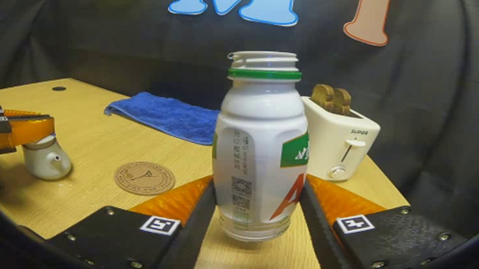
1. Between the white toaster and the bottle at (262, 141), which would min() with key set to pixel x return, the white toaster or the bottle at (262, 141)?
the bottle
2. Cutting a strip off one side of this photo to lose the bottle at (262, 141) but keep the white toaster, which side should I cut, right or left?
left
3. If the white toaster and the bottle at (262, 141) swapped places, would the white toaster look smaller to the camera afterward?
no
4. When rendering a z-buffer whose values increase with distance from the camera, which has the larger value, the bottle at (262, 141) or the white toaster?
the white toaster
